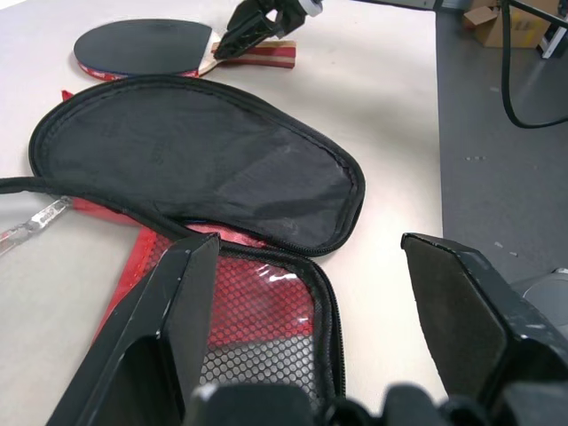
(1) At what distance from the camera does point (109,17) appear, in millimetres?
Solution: 523 millimetres
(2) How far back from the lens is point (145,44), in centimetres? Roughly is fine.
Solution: 44 centimetres
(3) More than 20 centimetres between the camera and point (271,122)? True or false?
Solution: true
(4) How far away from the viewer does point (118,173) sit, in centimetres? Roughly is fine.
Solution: 26 centimetres
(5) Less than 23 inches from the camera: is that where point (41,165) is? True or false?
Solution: true
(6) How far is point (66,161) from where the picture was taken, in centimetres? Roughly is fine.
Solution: 27 centimetres
